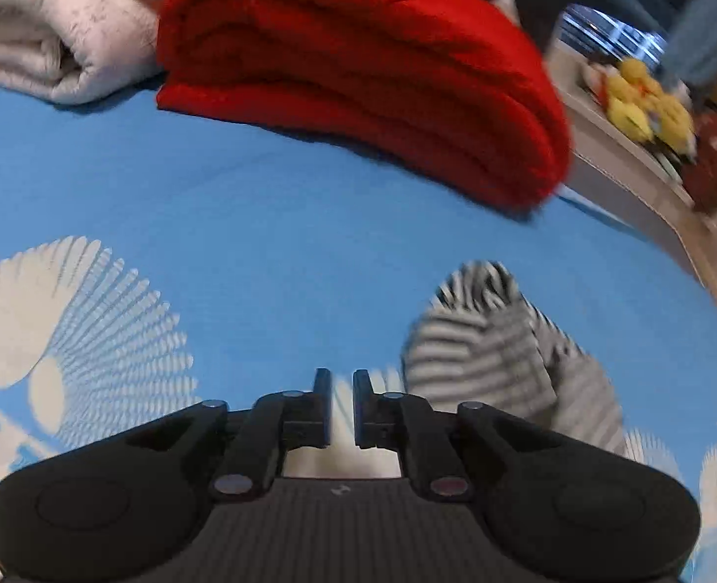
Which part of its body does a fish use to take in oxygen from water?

A fish uses its gills to take in oxygen from water.

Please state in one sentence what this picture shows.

The picture shows a black two-fingered gripper above blue patterned fabric, with a striped cloth, a folded red blanket and a rolled pale textile lying on it.

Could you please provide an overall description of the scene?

A dark gripper with two fingers is positioned over a blue surface covered in fabric with pale, shell-like patterns. A crumpled grey and dark striped cloth lies near the gripper, and a folded red blanket rests farther back beside a rolled, pale textile. Some yellow plush-like objects are visible in the upper right background.

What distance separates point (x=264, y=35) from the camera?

0.316 m.

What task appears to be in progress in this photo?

The gripper appears to be approaching a striped cloth item, possibly to pick it up or fold it.

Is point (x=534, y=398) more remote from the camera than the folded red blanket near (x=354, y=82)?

No.

